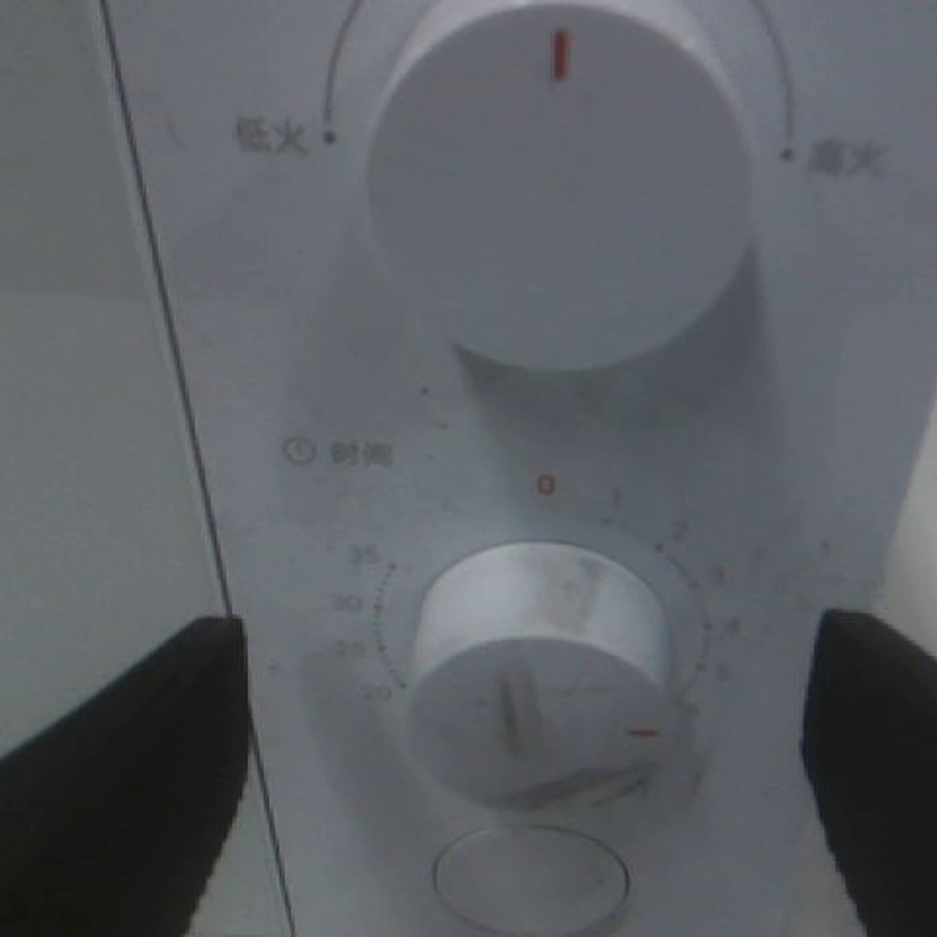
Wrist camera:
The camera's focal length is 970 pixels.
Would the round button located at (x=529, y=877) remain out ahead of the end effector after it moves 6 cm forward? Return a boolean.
False
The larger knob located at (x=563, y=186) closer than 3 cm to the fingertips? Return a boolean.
False
